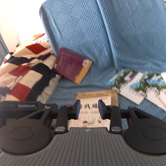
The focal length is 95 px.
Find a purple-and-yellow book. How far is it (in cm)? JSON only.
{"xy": [72, 66], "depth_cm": 52.6}
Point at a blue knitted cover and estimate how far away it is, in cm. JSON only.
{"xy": [131, 38], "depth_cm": 42.2}
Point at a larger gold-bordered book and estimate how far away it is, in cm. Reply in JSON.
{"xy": [114, 97], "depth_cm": 37.0}
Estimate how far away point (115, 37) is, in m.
0.427
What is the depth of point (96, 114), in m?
0.324
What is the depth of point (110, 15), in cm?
36.5
